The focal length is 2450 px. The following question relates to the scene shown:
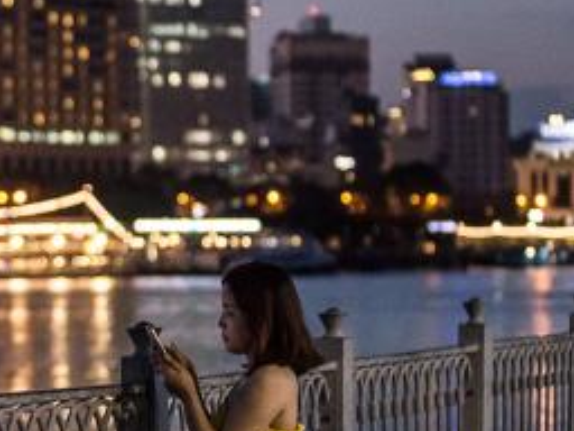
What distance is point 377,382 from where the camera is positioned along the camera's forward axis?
9674mm

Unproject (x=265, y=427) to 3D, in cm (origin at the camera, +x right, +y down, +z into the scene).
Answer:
(-6, 58, 673)

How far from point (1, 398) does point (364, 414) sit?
241 centimetres

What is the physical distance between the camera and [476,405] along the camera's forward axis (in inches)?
423

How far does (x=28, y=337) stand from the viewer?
79408 mm

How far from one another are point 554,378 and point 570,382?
18cm

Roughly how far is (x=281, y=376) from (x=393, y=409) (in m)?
3.20

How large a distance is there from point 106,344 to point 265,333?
68727mm

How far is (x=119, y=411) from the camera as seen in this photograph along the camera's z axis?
804 centimetres

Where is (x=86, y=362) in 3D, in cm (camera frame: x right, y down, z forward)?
(-530, 388, 6474)

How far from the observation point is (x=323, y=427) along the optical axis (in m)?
9.41

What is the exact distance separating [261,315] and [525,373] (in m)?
4.99

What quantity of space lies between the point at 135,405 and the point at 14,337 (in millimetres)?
71578

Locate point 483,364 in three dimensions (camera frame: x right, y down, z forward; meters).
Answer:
(0.85, 0.64, 10.73)

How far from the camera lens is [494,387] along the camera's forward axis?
10957 mm

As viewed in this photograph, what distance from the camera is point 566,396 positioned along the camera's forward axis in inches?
473

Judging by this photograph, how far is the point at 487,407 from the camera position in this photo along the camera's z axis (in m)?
10.7

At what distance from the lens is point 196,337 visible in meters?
74.3
